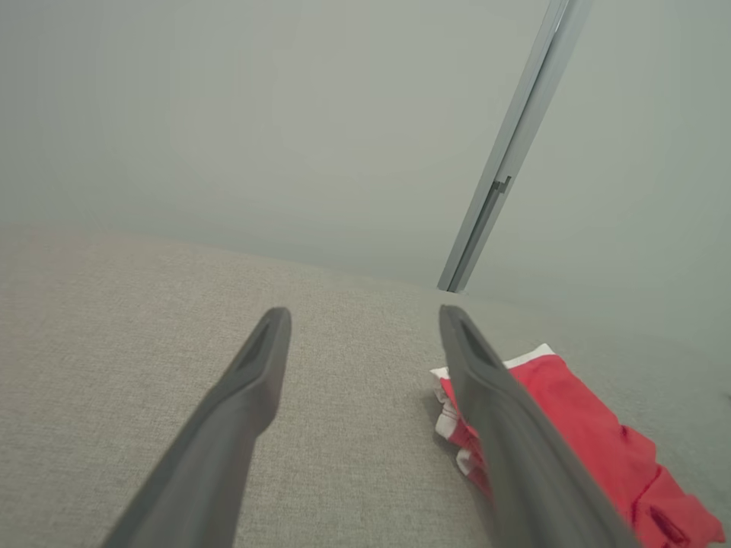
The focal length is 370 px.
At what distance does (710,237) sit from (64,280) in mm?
1149

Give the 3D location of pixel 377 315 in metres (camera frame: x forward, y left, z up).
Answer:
(0.381, -0.011, -0.042)

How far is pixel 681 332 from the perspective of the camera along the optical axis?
92.8 cm

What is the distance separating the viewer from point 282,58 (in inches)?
23.23

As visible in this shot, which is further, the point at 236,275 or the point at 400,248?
the point at 400,248

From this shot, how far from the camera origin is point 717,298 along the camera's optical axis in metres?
0.887

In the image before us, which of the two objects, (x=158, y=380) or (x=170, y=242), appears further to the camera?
(x=170, y=242)

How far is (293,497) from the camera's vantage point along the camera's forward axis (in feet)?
0.643

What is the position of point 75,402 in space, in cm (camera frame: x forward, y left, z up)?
(21.2, 16.4, -7.3)

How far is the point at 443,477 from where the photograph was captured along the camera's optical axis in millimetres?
228

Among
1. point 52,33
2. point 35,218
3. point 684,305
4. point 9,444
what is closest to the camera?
point 9,444

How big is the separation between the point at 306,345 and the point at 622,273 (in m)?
0.838

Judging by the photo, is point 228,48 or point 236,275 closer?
point 236,275

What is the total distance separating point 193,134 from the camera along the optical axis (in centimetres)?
62.3

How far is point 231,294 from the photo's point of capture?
347 mm

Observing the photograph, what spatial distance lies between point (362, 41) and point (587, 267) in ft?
2.187

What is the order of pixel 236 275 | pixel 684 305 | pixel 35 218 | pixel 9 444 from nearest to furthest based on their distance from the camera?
1. pixel 9 444
2. pixel 236 275
3. pixel 35 218
4. pixel 684 305

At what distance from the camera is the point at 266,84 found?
0.604 metres

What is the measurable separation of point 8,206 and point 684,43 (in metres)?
1.238

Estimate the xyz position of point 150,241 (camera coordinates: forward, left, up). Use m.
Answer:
(0.417, 0.238, 0.035)

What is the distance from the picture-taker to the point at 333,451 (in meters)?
0.225

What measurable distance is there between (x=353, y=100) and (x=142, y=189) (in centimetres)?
39.6

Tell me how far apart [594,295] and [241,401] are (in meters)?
0.975
